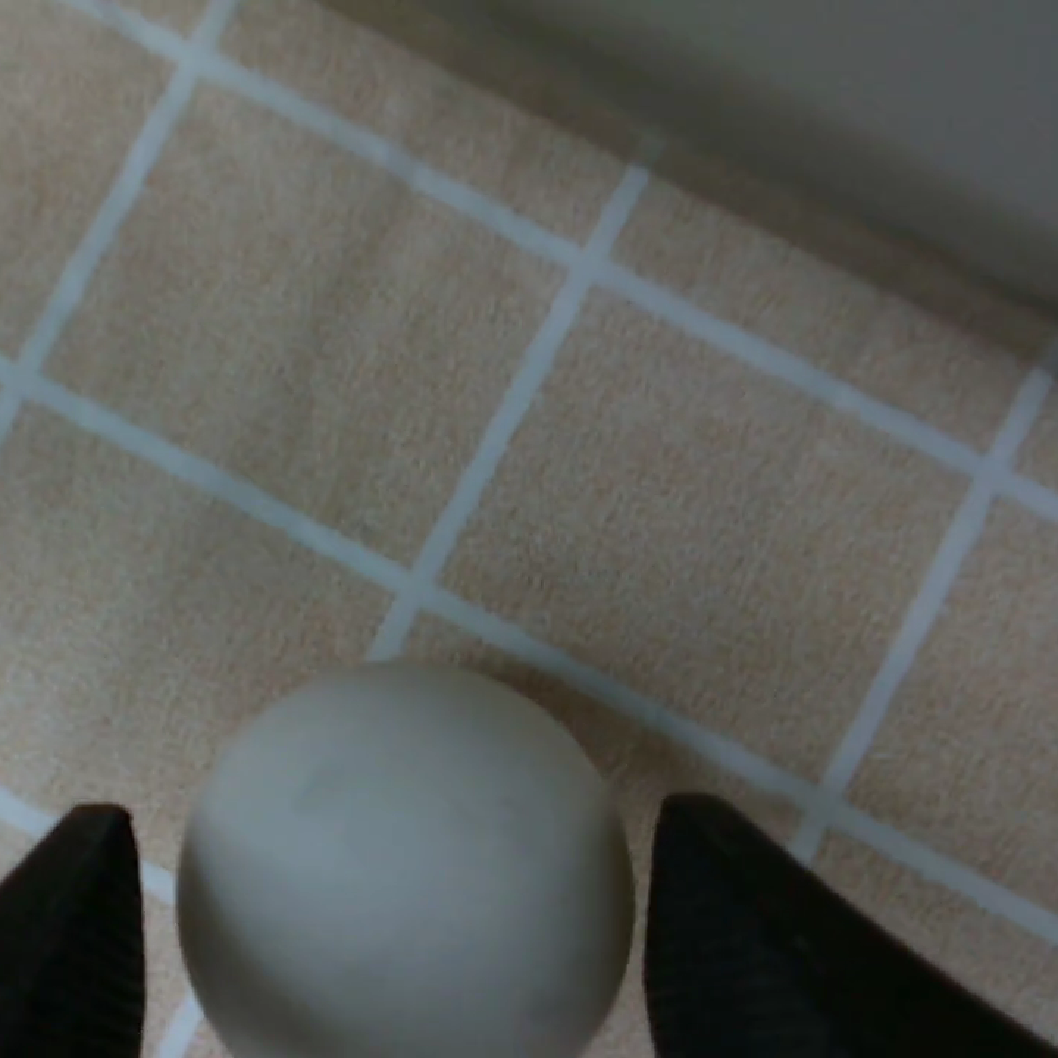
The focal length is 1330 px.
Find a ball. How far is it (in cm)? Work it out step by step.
Location: (410, 872)
Edge pixels: (181, 860), (629, 860)
Apparent size = 629 - 181 = 448 px
Physical size: about 3.7 cm
Depth = focal length * physical size / apparent size = 1330 * 3.7 / 448 = 11.0 cm
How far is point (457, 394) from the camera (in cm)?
14.2
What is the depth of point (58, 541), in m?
0.139
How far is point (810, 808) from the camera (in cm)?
14.0
